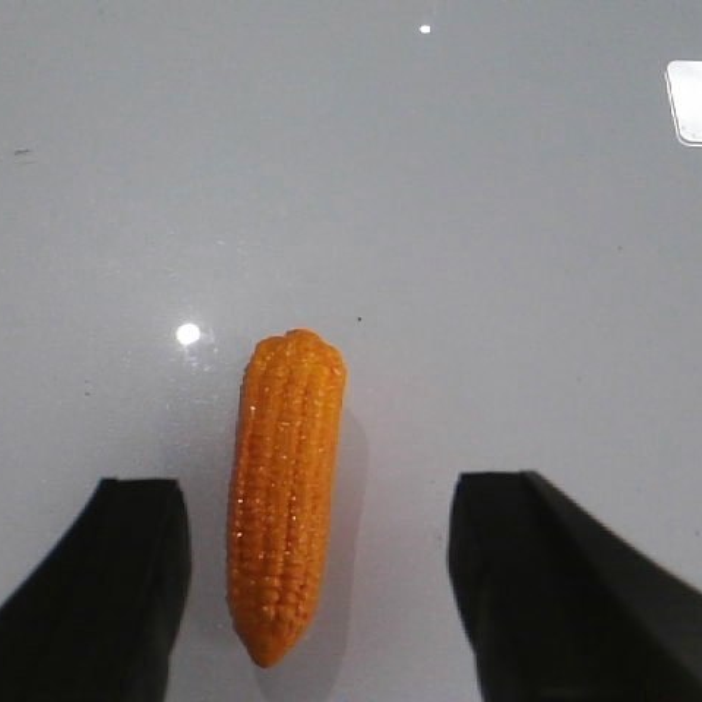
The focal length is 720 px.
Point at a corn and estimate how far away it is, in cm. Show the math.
Pixel: (296, 373)
Endpoints: (261, 666), (300, 329)
Size in the image = sqrt((300 - 261)**2 + (666 - 329)**2) = 339 px
True size ~ 13.8 cm
Depth = focal length * true size / size in the image = 720 * 13.8 / 339 = 29.3 cm
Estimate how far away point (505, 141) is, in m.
0.426
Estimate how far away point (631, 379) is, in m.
0.346
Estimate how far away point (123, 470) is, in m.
0.334
